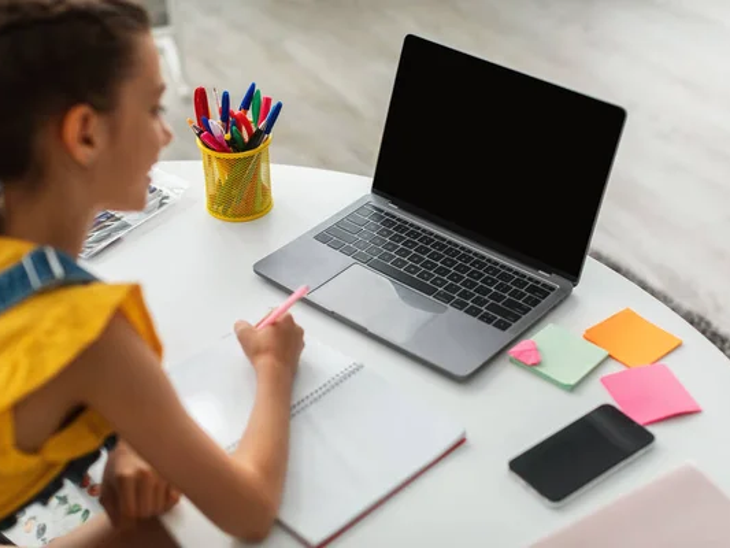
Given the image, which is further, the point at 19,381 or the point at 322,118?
the point at 322,118

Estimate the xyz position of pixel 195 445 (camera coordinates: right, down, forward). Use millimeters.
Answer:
(-153, 155, 835)

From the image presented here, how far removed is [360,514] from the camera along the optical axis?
2.90 feet

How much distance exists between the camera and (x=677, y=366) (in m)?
1.05

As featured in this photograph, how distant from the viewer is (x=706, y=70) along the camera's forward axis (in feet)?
9.92

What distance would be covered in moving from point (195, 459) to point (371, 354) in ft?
0.98

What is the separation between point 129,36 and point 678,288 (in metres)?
1.68

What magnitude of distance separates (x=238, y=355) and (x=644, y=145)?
1.91 meters

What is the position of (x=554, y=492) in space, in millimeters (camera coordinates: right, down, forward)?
(182, 211, 897)

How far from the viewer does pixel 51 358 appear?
75 centimetres

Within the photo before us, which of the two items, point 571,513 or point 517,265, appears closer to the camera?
point 571,513

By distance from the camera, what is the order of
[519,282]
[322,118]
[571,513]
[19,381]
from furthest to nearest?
[322,118]
[519,282]
[571,513]
[19,381]

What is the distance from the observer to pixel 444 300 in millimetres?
1153

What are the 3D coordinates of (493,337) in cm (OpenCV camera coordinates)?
(15, 7, 109)

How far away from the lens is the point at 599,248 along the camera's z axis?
2283 millimetres

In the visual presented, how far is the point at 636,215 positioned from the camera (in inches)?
94.5

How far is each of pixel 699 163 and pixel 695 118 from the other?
253 mm

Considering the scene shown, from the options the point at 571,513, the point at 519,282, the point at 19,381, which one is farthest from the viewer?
the point at 519,282

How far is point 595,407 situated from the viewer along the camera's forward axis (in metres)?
1.00

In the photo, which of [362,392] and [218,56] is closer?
[362,392]

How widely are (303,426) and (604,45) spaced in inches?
99.5

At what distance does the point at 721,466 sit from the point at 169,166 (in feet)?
2.93

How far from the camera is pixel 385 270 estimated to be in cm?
121
